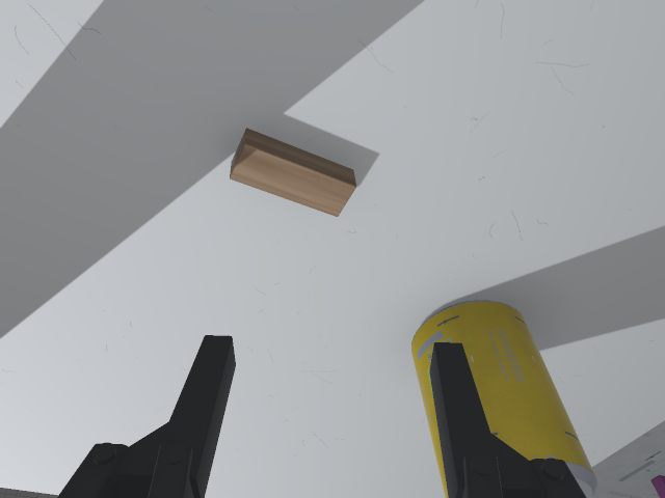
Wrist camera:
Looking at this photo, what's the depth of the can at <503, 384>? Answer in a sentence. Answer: The depth of the can at <503, 384> is 28.2 cm.
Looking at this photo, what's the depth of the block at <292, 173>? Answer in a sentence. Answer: The depth of the block at <292, 173> is 24.5 cm.
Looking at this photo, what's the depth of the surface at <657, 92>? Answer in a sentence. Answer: The depth of the surface at <657, 92> is 24.9 cm.
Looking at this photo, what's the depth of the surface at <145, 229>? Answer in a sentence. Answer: The depth of the surface at <145, 229> is 27.8 cm.
